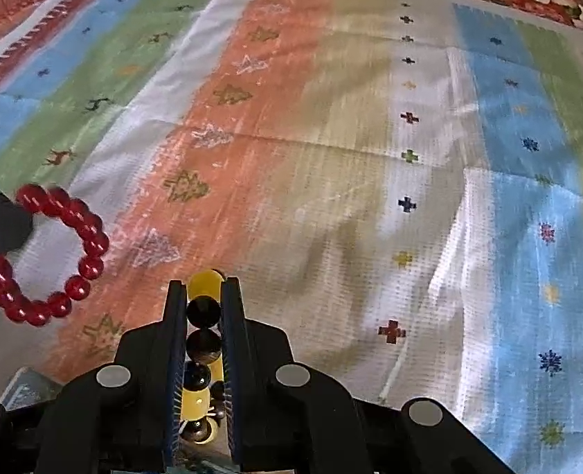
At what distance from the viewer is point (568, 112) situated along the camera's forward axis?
1.462ft

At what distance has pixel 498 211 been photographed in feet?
1.15

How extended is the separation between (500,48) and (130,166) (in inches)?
20.51

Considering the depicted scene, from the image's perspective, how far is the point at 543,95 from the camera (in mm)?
461

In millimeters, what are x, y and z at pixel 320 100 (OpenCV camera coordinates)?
(33, -141, 432)

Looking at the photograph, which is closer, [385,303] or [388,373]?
[388,373]

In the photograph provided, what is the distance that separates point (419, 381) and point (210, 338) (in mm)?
203

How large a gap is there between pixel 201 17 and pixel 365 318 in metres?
0.47

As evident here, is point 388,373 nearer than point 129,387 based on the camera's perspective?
No

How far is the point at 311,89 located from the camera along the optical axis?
1.459ft

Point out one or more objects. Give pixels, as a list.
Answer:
- yellow-and-black bracelet (201, 344)

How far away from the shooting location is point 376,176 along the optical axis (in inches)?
14.62

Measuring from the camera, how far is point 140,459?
0.215 feet

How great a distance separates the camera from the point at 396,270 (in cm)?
31.8

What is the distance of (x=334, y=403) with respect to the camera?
76 millimetres

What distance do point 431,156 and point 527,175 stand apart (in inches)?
4.12

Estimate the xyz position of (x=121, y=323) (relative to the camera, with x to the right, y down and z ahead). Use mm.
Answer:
(-120, 65, 285)

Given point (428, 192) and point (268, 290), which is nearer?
point (268, 290)
